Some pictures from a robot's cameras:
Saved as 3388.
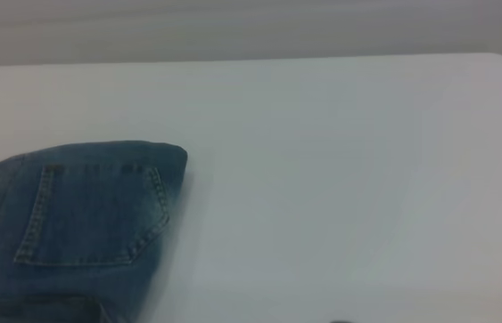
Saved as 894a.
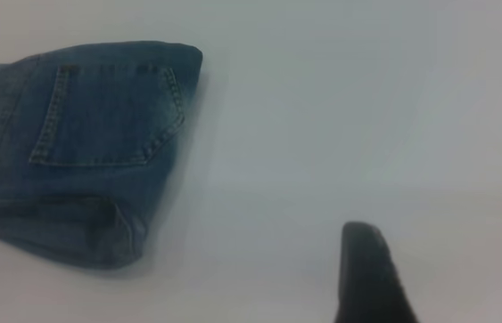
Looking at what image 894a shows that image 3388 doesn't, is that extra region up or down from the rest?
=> Down
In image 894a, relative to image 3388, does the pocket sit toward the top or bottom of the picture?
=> Top
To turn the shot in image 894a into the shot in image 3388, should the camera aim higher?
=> Yes
